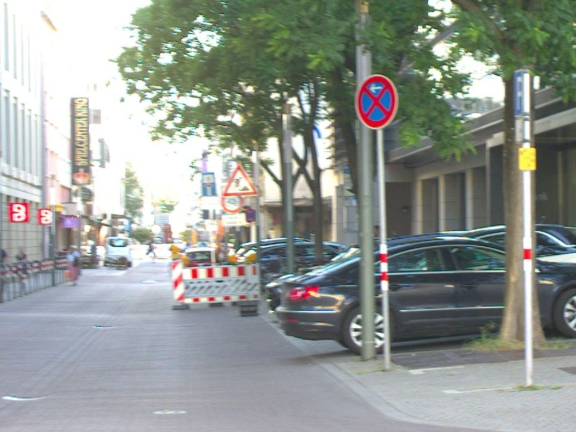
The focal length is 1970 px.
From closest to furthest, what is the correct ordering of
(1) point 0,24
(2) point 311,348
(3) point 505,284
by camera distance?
(3) point 505,284 → (2) point 311,348 → (1) point 0,24

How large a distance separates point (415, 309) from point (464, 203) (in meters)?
50.5

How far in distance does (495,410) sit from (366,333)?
8.56 meters

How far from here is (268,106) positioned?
39.4 metres

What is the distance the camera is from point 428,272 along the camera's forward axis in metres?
25.2

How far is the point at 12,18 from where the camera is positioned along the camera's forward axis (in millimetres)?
76755

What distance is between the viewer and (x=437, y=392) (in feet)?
61.9

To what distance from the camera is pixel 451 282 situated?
2159 centimetres

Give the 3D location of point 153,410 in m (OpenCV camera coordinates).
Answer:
(-1.22, 1.74, 17.74)

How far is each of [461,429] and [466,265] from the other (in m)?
10.0

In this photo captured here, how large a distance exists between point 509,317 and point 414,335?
1.23m

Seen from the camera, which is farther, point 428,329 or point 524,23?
point 428,329

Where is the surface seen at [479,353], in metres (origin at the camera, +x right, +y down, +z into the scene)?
(2.20, 1.58, 22.72)

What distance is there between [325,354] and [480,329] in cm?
226

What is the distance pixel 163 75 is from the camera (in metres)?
72.9

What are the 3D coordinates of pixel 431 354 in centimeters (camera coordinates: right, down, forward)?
(169, 162, 2331)

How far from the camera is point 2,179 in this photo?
237 feet

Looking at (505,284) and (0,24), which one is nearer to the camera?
(505,284)

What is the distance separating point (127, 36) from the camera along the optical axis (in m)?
60.2

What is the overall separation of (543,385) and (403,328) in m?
7.02

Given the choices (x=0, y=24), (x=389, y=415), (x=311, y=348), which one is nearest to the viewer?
(x=389, y=415)

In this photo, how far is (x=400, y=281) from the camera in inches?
855

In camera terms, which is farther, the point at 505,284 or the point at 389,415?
the point at 505,284
